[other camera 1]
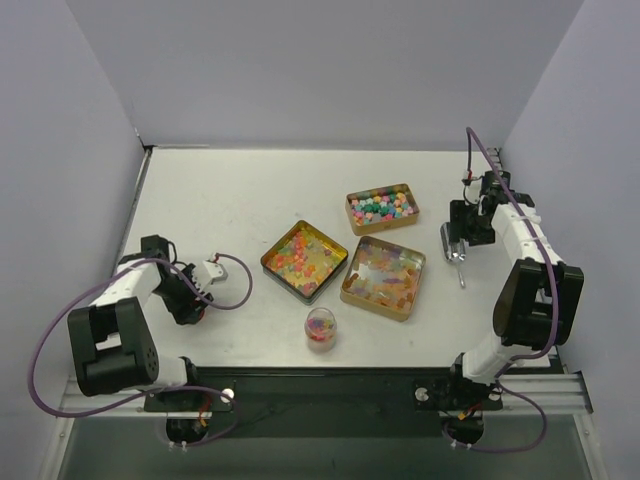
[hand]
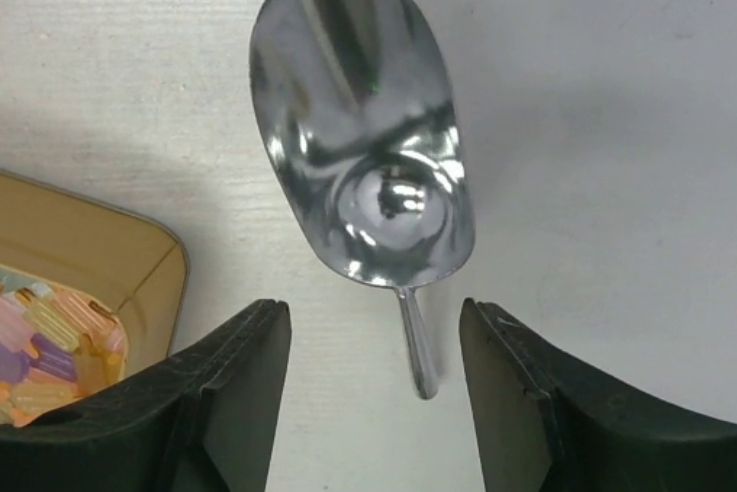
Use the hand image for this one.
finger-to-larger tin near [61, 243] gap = 121 mm
